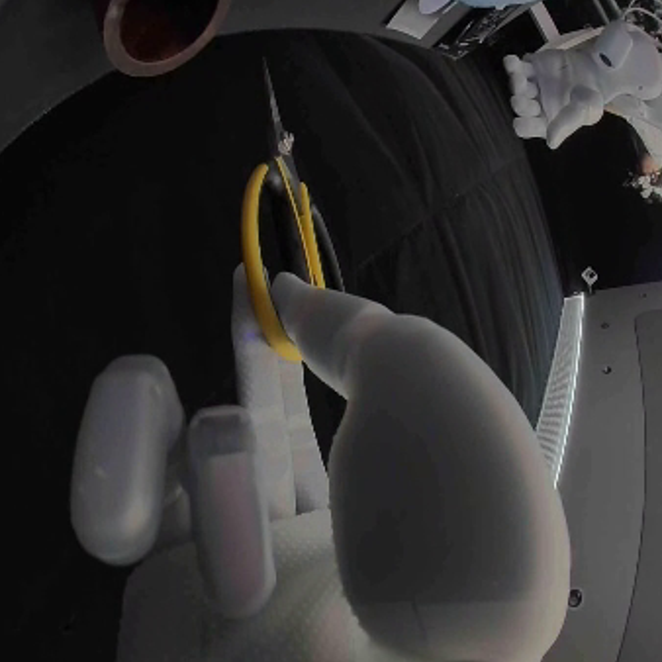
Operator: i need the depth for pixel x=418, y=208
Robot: 889 millimetres
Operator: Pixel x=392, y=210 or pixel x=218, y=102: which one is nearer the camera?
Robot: Pixel x=218, y=102
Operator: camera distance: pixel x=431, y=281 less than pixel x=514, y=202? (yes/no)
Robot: Yes
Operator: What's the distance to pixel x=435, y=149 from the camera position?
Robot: 1004 millimetres
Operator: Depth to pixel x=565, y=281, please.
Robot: 2116 millimetres
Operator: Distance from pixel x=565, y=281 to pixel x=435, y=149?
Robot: 2286 millimetres
